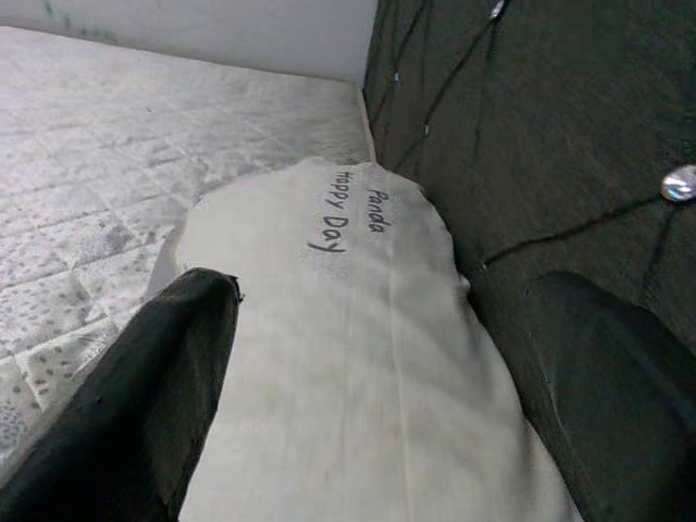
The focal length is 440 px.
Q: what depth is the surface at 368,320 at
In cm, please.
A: Somewhere near 30 cm.
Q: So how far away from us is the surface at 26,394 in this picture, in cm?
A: It's 42 cm away.
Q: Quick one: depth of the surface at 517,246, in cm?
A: It's roughly 35 cm from the lens.
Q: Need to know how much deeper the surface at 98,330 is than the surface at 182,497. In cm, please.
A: Approximately 42 cm.
